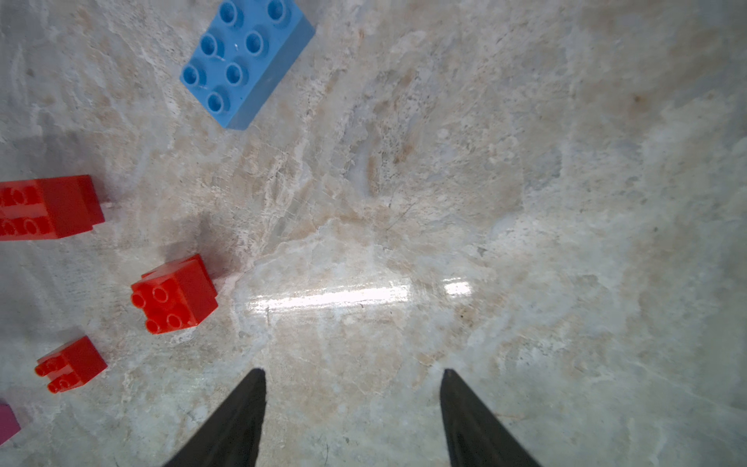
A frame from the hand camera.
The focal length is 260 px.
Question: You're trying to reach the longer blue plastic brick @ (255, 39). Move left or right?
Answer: left

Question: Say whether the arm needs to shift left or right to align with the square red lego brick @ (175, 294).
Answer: left

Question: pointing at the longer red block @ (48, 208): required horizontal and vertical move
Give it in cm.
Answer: 17.3 to the left, 3.5 up

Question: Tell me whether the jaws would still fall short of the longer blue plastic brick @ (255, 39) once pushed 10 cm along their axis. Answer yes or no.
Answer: no

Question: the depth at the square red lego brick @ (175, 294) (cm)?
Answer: 14.6

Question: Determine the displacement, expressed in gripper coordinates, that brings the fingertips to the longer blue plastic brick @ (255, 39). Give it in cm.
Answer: 4.8 to the left, 10.8 up, 8.2 forward

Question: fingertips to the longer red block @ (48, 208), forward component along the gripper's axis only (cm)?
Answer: 7.1

